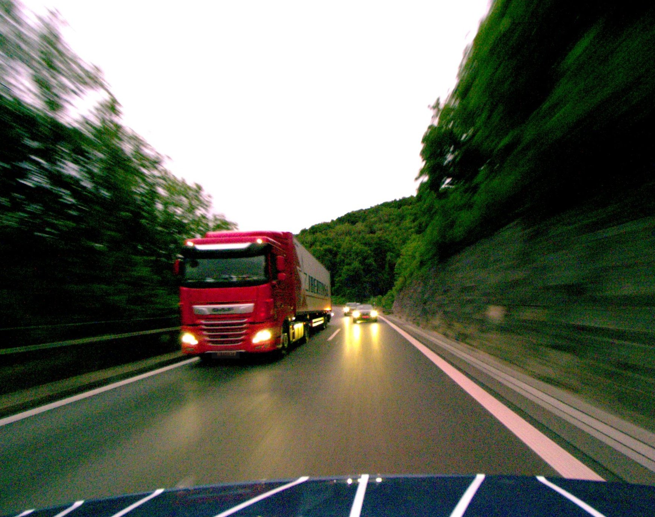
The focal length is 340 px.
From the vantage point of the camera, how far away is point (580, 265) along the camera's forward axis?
18.7 feet

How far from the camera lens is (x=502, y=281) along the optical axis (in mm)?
9067

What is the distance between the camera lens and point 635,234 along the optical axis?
4659mm

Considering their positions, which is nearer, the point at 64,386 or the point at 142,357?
the point at 64,386

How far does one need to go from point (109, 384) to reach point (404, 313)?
23254 millimetres

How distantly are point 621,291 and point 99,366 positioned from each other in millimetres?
10360

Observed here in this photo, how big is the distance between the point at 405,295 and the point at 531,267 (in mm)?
24837

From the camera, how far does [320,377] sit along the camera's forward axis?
24.7 ft

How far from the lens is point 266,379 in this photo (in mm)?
7695

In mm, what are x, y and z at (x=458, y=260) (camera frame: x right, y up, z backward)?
(6158, -84, -15470)

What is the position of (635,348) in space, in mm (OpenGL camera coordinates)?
(3908, -1125, -3817)

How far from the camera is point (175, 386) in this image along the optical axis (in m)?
7.47

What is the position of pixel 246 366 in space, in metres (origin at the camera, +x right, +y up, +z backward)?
(-2.20, -3.00, -9.41)

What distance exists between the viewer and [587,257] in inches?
219

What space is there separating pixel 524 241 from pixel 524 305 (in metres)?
2.15

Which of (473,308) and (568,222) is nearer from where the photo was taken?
(568,222)

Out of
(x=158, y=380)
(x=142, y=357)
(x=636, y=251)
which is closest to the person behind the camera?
(x=636, y=251)

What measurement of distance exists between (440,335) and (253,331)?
836cm

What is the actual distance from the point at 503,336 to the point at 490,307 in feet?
5.39

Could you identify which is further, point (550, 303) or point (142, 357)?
point (142, 357)

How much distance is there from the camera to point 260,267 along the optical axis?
1092 cm

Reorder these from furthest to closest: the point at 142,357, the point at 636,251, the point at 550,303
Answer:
the point at 142,357 > the point at 550,303 > the point at 636,251

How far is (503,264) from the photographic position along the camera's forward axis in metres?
9.56
